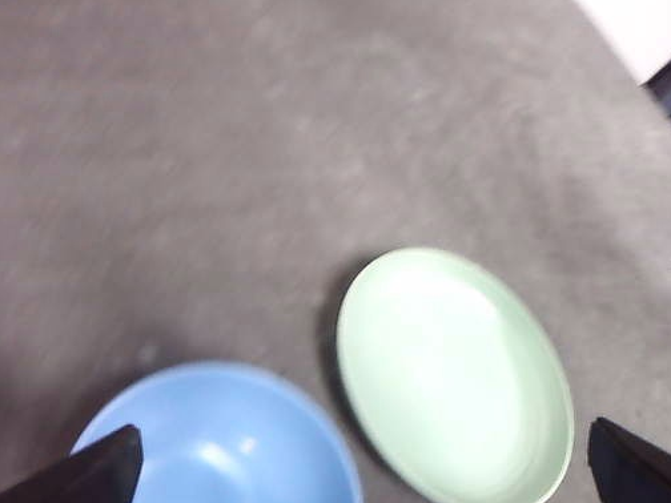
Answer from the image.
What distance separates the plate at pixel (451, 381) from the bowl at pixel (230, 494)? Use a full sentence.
A string stretched from the plate at pixel (451, 381) to the bowl at pixel (230, 494) would measure 18.3 cm.
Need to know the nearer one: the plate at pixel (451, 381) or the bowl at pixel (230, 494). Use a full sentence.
Of the two, the plate at pixel (451, 381) and the bowl at pixel (230, 494), the one nearest the camera is the bowl.
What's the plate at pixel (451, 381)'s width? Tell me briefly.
The plate at pixel (451, 381) is approximately 19.9 cm in width.
